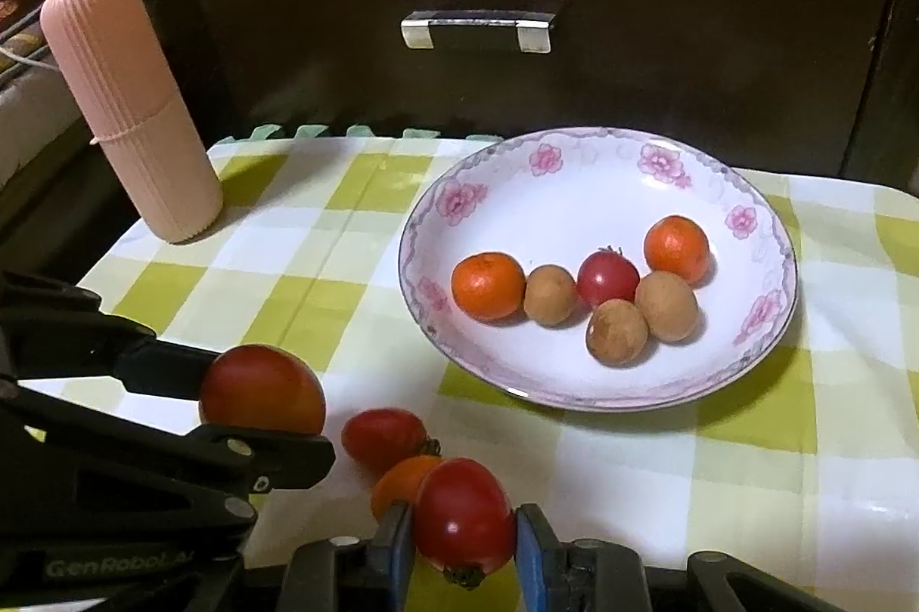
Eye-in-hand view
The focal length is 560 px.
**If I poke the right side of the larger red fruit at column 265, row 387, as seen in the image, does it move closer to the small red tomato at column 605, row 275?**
no

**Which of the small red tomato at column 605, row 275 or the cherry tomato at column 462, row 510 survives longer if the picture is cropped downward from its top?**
the cherry tomato

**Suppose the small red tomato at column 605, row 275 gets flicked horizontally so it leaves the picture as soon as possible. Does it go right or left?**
right

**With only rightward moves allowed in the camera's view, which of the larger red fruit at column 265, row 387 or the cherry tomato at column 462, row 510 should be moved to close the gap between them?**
the larger red fruit

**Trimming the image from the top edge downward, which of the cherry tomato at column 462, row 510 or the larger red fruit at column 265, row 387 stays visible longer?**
the cherry tomato

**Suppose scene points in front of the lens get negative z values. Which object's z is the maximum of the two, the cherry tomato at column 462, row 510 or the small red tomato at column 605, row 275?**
the cherry tomato

